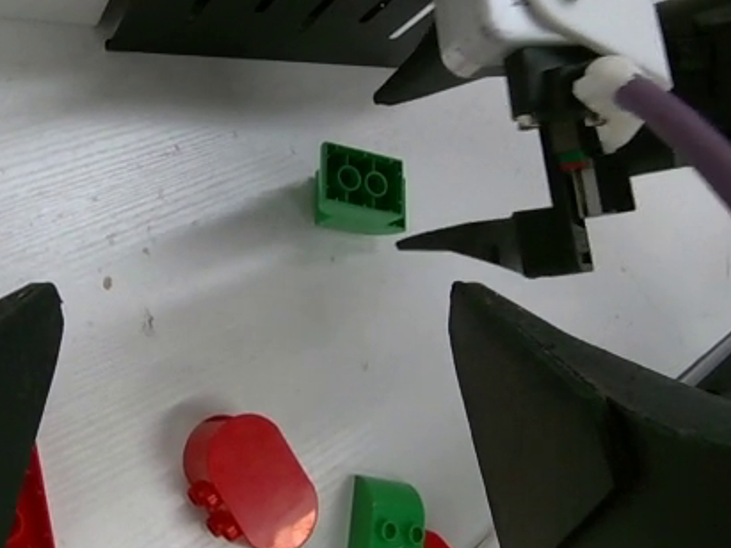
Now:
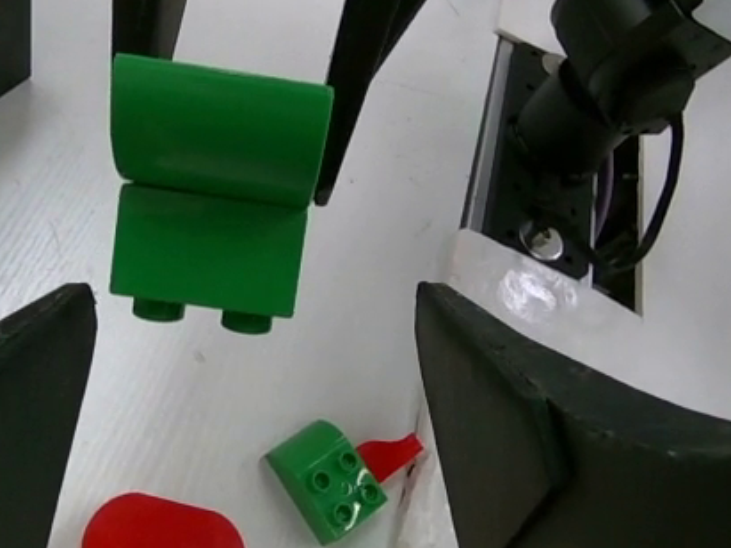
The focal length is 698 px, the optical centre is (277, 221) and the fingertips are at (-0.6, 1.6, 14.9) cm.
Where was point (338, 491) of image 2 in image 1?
out of view
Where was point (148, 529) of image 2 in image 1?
[265, 453]
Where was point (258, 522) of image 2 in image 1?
[319, 516]
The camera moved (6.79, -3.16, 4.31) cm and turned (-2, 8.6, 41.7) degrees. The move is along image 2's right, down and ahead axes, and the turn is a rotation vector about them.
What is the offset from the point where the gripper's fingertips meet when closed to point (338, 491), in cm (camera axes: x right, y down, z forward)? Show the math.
Same point in image 1: out of view, so can't triangulate
Estimated depth ≈ 30.5 cm
Right of the camera = (x − centre x) × depth / focal length = (338 − 277) × 30.5 / 698 = 2.7 cm
Down from the camera = (y − centre y) × depth / focal length = (491 − 221) × 30.5 / 698 = 11.8 cm
From the fingertips = (right, down, depth) − fingertips = (2.7, 11.8, 30.5) − (-0.6, 1.6, 14.9) = (3.3, 10.2, 15.6) cm
Would the fingertips close on that exact spot? no
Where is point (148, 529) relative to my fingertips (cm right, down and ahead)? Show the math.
Same point in image 1: (265, 453)
Lens distortion: small
With the camera's turn undone = (265, 453) rotated by (2, -8.6, -41.7) degrees = (317, 414)
Disparity in x = 317 − 148 = 169 px
Pixels from centre = 317 − 277 = 40 px
Depth = (focal length × move right − pixels from centre × move ahead) / disparity = (698 × 6.79 − 40 × 4.31) / 169 = (4739.42 − 172.4) / 169 = 4567.02 / 169 = 27.0 cm
Right of the camera = (x − centre x) × depth / focal length = (148 − 277) × 27.0 / 698 = -5.0 cm
Down from the camera = (y − centre y) × depth / focal length = (529 − 221) × 27.0 / 698 = 11.9 cm
From the fingertips = (right, down, depth) − fingertips = (-5.0, 11.9, 27.0) − (-0.6, 1.6, 14.9) = (-4.4, 10.3, 12.1) cm
Would the fingertips close on that exact spot? no
